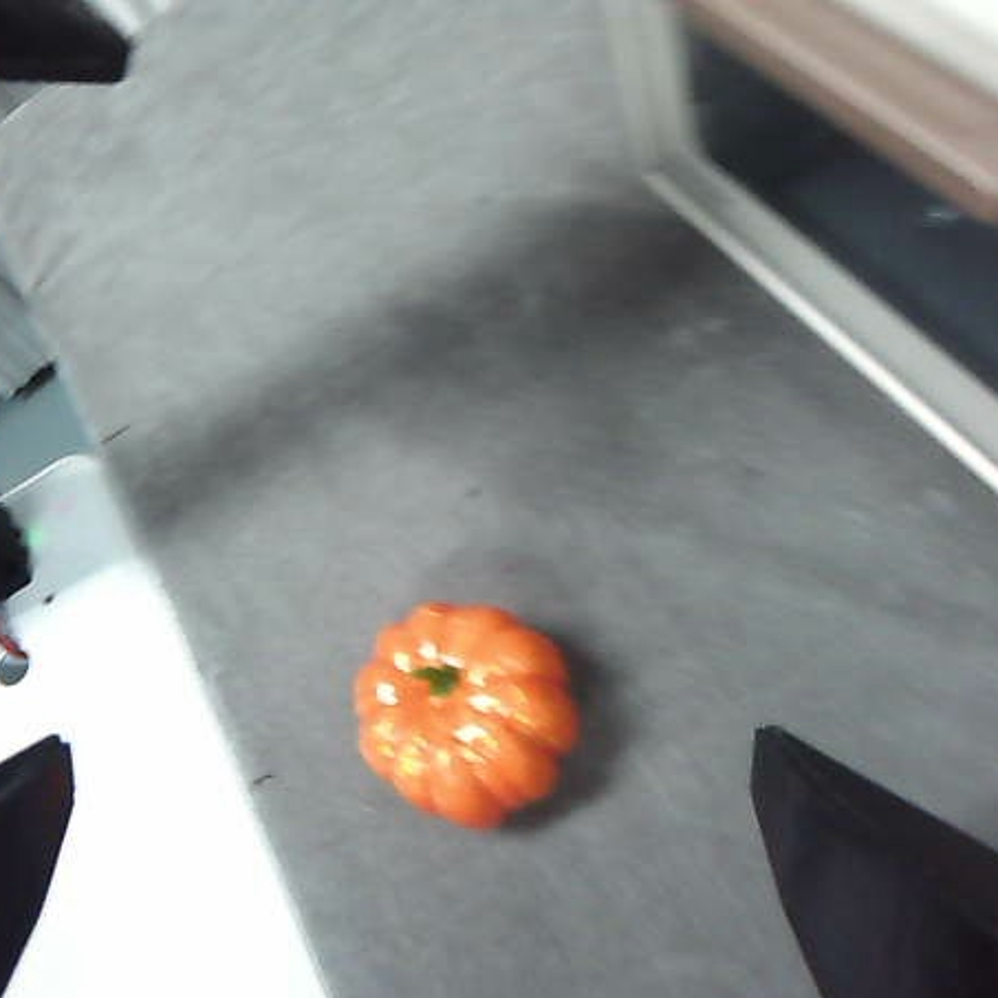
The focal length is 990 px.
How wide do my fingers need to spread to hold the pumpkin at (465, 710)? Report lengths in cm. Approximately 8.3 centimetres.
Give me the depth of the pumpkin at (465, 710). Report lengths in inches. Roughly 14.2 inches from the viewpoint.
